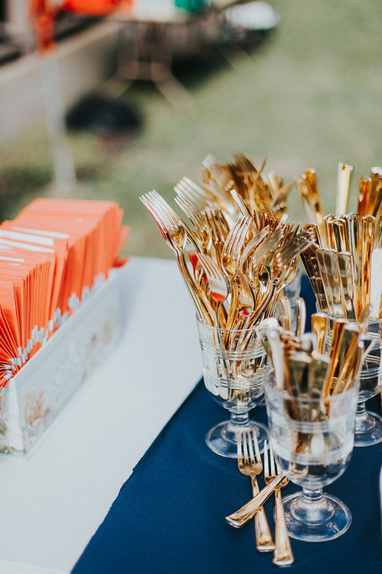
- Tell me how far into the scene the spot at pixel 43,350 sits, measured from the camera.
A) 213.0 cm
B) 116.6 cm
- B
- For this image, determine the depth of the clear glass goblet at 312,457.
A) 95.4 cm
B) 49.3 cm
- A
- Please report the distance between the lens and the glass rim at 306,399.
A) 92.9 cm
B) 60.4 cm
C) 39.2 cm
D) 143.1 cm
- A
